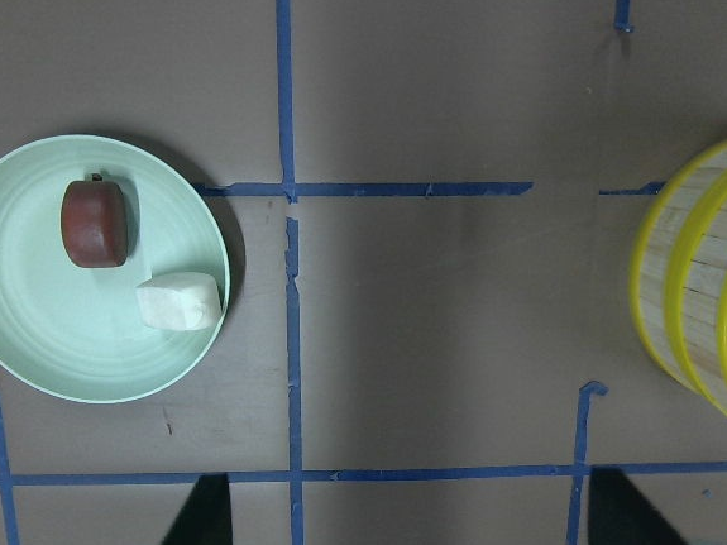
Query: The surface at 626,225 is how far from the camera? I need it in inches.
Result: The surface at 626,225 sits about 17.8 in away.
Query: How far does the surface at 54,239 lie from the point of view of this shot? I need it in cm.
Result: Maybe 43.3 cm.
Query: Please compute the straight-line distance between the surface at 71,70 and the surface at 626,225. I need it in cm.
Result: approx 42.4 cm
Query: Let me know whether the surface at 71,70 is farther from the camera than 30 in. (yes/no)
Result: No
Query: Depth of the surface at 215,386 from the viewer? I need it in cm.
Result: Maybe 46.9 cm.
